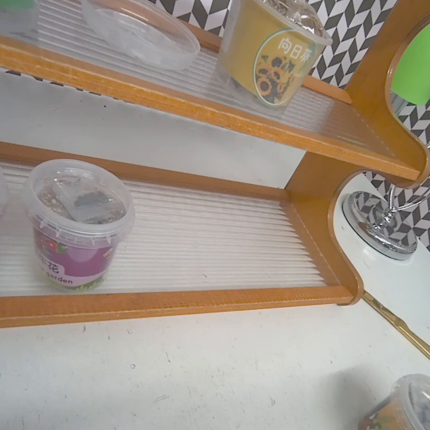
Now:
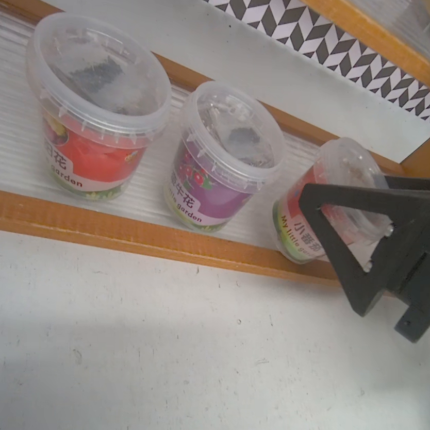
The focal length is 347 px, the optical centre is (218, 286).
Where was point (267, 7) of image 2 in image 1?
hidden
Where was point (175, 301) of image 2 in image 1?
[62, 361]
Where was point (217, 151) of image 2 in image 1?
[57, 220]
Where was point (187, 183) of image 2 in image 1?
[46, 252]
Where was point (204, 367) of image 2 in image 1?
[97, 418]
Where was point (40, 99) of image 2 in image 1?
out of view
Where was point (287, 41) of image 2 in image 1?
hidden
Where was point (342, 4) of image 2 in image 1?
[112, 82]
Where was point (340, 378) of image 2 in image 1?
[246, 393]
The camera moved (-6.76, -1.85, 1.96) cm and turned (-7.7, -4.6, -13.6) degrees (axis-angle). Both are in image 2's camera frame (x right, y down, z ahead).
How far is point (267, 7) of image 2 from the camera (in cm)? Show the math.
In image 1: hidden, so can't triangulate
Estimated depth: about 46.4 cm
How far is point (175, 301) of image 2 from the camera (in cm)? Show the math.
In image 1: (62, 361)
Lens distortion: small
Without the rotation = (62, 361) rotated by (7.7, 4.6, 13.6) degrees = (89, 278)
Shift in x = 89 - 175 = -86 px
Pixels from centre = 89 - 218 = -129 px
Depth = (focal length * move right - pixels from centre * move ahead) / shift = (347 * (-6.76) - (-129) * 1.96) / (-86) = (-2345.72 - (-252.84)) / (-86) = -2092.88 / (-86) = 24.3 cm
